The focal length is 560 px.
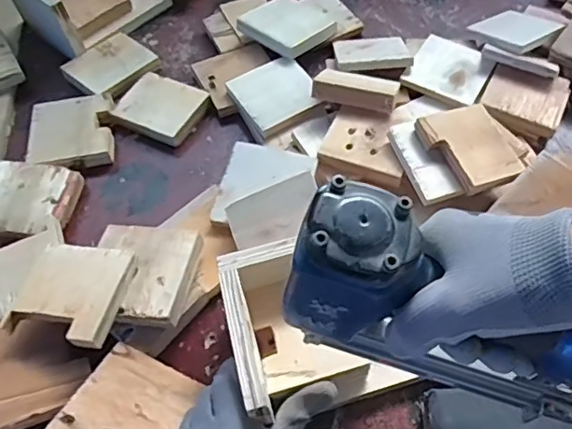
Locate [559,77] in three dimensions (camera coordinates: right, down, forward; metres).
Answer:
(0.316, -0.159, 0.619)

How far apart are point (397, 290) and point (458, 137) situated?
294 millimetres

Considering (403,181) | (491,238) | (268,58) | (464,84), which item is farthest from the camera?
(268,58)

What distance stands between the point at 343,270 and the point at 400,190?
0.957ft

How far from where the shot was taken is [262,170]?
57.1 cm

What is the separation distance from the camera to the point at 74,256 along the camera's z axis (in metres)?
0.515

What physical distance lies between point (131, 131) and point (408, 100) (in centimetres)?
32.0

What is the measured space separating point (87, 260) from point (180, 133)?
0.192m

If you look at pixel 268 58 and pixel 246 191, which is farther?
pixel 268 58

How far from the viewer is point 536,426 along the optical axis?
1.360ft

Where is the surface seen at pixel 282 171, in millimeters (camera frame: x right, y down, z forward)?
(-2, -43, 569)

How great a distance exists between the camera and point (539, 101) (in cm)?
60.5

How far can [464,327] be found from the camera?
10.81 inches

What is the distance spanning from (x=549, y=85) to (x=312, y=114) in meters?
0.274

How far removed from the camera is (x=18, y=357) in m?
0.490

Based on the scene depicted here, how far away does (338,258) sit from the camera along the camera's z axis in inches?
10.82

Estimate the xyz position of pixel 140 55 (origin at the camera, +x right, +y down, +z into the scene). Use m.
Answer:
(-0.174, -0.193, 0.705)

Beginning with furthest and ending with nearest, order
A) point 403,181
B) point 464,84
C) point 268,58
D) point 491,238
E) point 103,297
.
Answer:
point 268,58 > point 464,84 > point 403,181 > point 103,297 > point 491,238

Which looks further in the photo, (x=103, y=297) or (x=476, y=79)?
(x=476, y=79)

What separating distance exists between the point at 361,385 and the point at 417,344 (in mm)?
187

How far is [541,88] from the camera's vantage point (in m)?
0.615

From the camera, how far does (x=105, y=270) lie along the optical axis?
1.639 feet

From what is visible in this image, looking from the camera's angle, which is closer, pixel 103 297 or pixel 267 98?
pixel 103 297
